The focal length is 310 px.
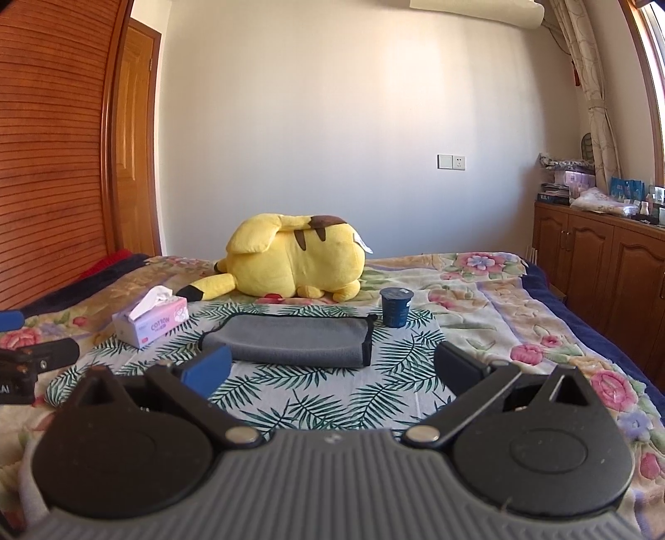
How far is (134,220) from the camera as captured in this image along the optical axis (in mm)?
1660

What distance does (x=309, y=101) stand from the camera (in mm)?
1632

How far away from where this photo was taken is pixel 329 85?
1.592 m

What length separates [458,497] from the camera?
0.038m

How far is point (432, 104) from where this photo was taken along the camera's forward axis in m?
1.558

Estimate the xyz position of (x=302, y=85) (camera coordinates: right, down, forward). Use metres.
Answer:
(-0.189, -1.125, 1.605)

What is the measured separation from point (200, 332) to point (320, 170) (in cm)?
138.6

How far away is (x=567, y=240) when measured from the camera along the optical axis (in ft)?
4.241

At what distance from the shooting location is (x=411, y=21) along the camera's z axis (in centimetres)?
139.7

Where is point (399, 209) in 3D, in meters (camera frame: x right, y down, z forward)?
(0.385, -0.372, 1.765)

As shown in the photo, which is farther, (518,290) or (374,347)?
(518,290)

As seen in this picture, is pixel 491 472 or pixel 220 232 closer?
pixel 491 472

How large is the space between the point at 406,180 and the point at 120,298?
5.098 feet

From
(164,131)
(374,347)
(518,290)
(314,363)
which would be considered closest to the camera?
(314,363)

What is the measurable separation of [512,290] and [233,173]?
1.677 metres

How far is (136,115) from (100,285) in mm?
1433

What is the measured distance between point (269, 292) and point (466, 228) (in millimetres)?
1393

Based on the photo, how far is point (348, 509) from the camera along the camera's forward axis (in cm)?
3.8

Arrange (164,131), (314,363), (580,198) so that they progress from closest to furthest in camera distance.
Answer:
(314,363) → (580,198) → (164,131)

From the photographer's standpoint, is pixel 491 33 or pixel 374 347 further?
pixel 491 33

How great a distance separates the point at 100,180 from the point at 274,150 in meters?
1.103

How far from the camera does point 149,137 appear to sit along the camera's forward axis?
5.513 feet

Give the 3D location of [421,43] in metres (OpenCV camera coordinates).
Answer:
(0.533, -1.394, 1.442)
